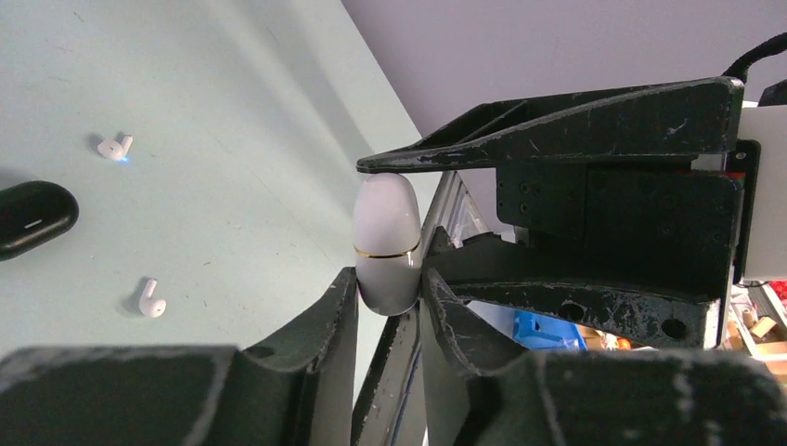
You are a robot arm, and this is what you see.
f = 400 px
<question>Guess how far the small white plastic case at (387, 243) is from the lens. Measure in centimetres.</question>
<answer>Maybe 12.5 cm.</answer>
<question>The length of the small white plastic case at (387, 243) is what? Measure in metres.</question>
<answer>0.048 m.</answer>
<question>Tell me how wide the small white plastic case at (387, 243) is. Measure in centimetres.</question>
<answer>About 2.2 cm.</answer>
